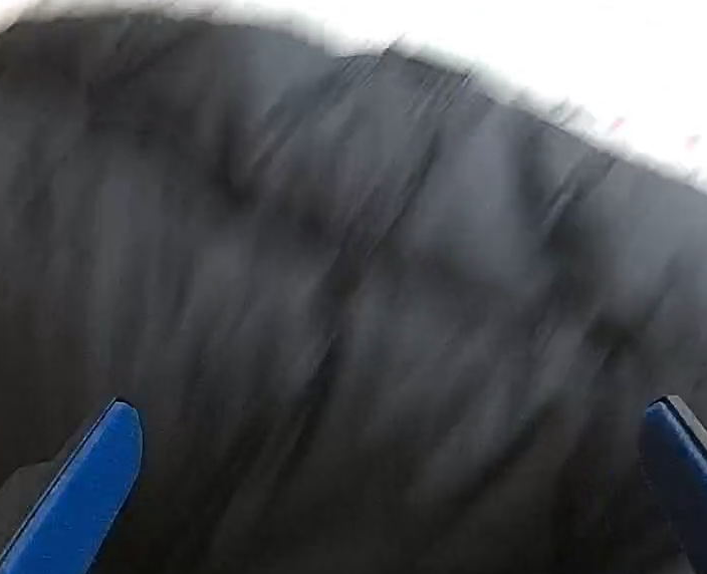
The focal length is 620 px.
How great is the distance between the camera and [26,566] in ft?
0.219

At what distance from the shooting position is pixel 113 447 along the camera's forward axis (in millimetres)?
101

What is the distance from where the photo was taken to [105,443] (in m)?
0.098

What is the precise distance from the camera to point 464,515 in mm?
170
